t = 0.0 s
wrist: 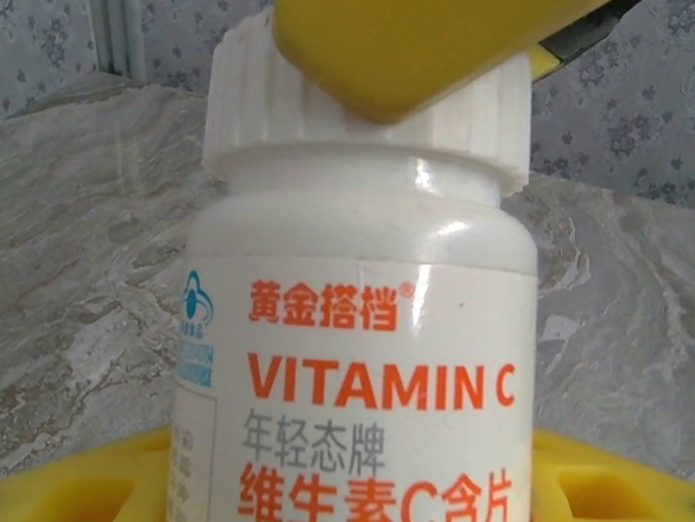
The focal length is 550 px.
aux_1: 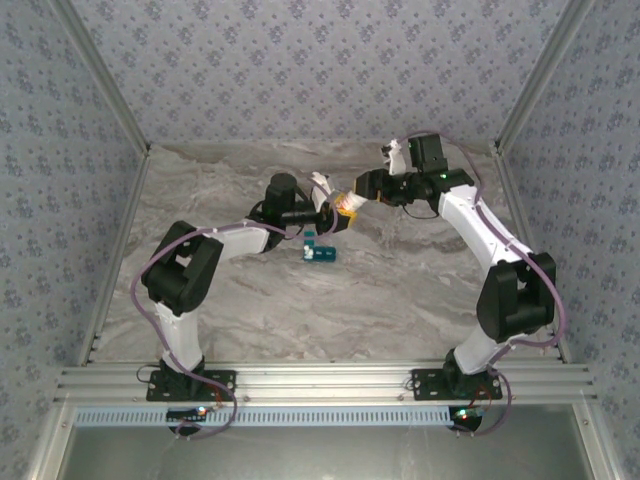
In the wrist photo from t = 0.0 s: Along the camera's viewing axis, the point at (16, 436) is 25.9 cm out.
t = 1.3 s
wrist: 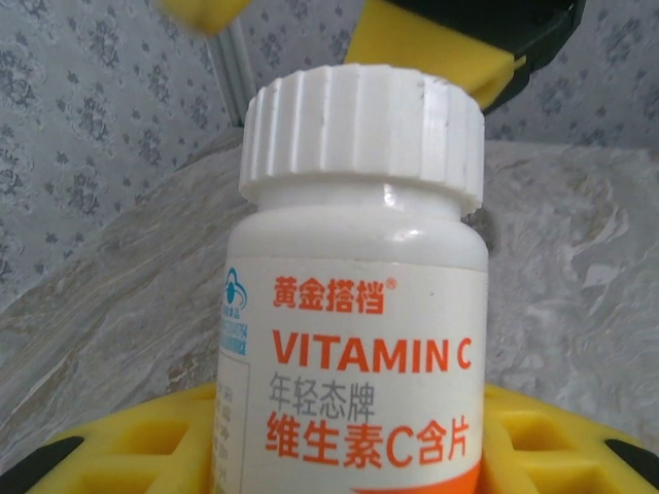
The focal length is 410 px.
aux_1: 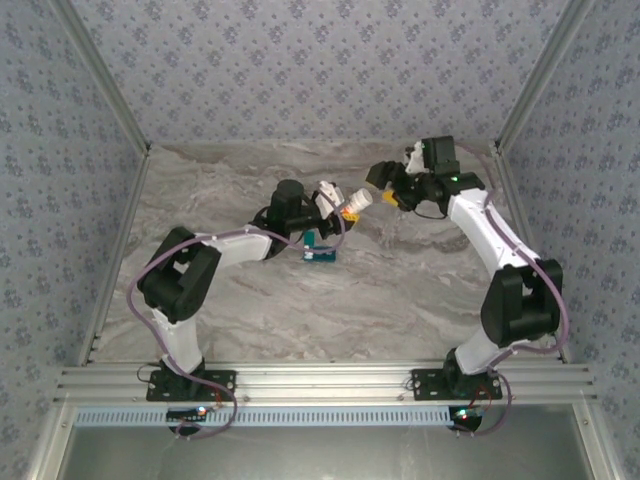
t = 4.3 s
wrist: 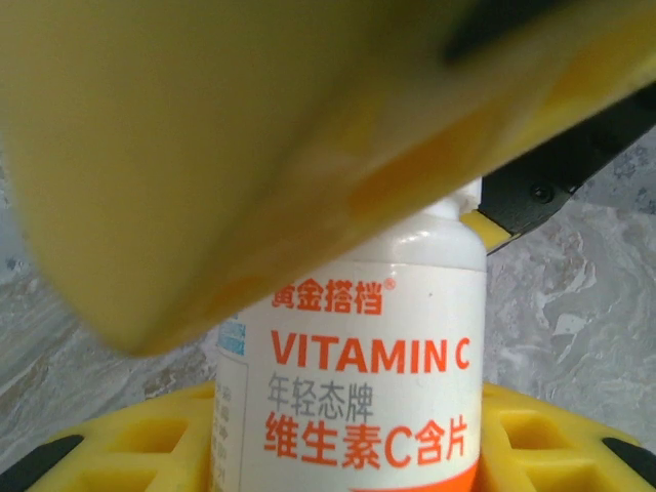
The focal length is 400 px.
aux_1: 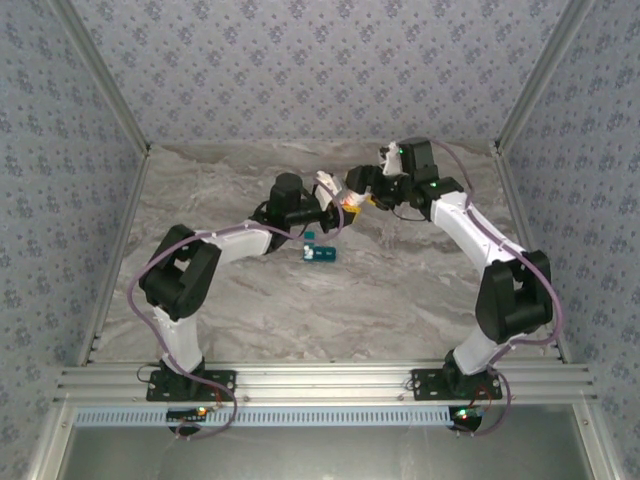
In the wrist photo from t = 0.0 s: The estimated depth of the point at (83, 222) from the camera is 38.9 cm.
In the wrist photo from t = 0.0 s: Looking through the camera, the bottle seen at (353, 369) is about 5.0 cm away.
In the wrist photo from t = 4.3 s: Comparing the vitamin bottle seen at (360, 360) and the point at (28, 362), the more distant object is the point at (28, 362).
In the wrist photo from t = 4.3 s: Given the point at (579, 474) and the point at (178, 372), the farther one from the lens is the point at (178, 372).
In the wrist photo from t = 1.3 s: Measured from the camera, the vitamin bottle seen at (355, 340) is 4.9 cm away.
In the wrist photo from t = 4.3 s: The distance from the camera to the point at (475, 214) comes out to 10.0 cm.
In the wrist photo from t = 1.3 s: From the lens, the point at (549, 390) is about 25.5 cm away.
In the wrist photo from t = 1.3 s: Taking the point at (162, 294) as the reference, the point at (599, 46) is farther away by 10.5 cm.
